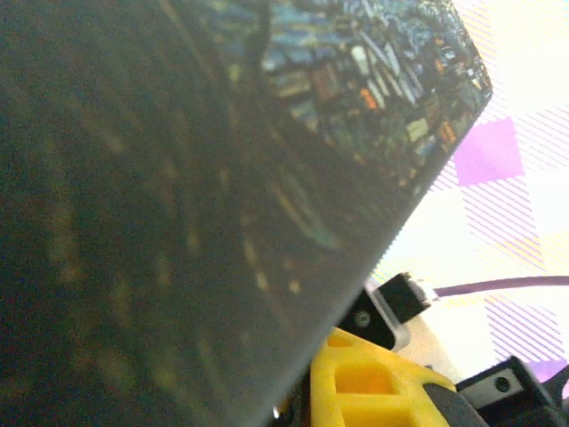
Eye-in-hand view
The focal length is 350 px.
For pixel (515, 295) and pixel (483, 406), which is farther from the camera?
pixel (515, 295)
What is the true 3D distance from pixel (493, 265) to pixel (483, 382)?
17.0 in
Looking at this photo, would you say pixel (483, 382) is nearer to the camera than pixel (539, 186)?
yes
